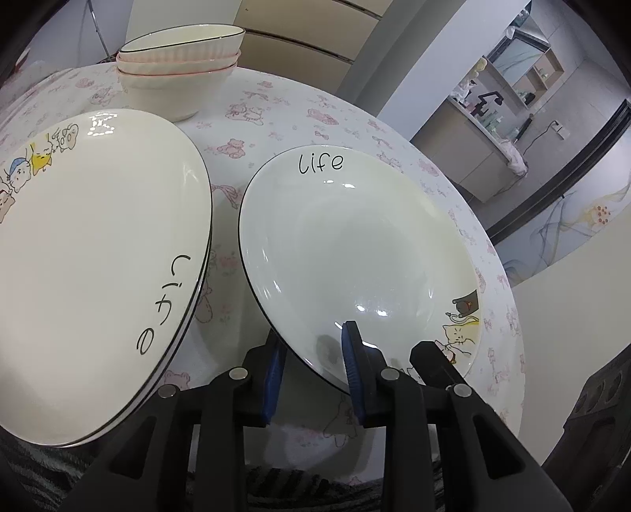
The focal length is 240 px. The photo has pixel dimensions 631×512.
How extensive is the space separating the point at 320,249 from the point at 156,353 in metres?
0.122

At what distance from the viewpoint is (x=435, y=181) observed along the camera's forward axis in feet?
1.095

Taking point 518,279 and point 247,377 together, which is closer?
point 247,377

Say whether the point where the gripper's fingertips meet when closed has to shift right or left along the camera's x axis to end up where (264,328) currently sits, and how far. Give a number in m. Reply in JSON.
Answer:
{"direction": "left", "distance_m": 0.028}

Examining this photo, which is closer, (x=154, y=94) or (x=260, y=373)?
(x=260, y=373)

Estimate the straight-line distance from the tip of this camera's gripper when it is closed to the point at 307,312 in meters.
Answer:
0.013

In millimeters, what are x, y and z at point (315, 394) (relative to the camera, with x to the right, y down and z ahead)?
(0, 71, 121)

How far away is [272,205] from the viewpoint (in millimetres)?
152

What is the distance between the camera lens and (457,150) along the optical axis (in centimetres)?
109.1

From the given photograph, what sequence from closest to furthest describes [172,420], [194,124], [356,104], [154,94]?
[172,420] < [154,94] < [194,124] < [356,104]

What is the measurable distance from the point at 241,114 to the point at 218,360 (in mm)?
240

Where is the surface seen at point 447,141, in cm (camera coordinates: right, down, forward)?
(72.2, -67.6, 105.7)

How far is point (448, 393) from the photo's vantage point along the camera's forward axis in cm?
6.5

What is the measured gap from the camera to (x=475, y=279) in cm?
18.4

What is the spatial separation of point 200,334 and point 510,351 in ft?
1.102

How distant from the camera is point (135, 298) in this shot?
89 mm

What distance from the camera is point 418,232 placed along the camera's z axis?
0.214m

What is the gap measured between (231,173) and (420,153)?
0.344m

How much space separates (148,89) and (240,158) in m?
0.106

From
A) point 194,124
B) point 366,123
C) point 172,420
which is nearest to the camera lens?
point 172,420

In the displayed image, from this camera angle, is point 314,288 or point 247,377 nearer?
point 247,377

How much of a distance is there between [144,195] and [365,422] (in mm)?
159

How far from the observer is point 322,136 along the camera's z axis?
0.255 metres

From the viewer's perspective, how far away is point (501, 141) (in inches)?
43.40

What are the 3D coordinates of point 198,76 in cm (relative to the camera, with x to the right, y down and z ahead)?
(-9.1, -14.8, 13.0)

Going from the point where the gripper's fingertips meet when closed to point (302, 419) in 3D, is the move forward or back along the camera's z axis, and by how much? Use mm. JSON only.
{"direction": "back", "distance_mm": 20}

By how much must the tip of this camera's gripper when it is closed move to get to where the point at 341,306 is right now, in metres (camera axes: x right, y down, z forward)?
(0.017, -0.009, 0.022)
